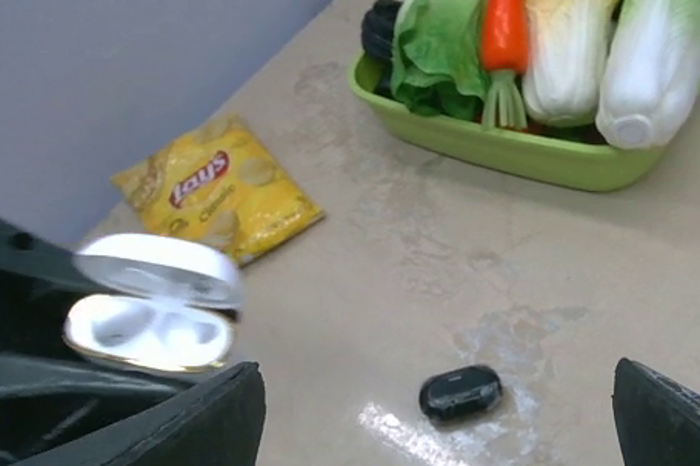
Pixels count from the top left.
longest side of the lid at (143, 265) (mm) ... 51
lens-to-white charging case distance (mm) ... 191
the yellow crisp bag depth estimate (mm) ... 672
